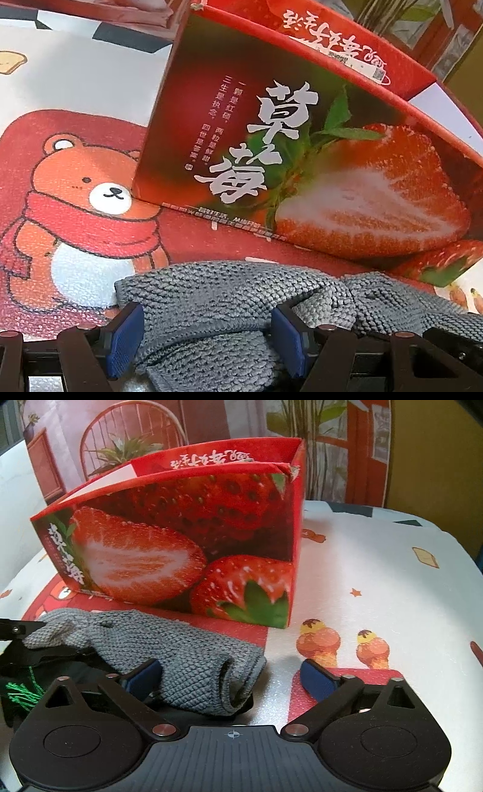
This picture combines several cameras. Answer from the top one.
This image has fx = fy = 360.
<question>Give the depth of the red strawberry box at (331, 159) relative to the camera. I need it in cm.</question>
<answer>~19.6 cm.</answer>
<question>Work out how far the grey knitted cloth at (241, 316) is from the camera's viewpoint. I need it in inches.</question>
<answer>~5.4 in.</answer>
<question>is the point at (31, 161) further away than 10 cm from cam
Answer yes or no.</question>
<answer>Yes.</answer>
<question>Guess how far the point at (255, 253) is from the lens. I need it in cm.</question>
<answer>~23.3 cm.</answer>
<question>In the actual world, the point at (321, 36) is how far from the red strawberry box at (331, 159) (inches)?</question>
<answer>~8.8 in.</answer>
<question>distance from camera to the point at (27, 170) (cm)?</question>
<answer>~19.7 cm.</answer>
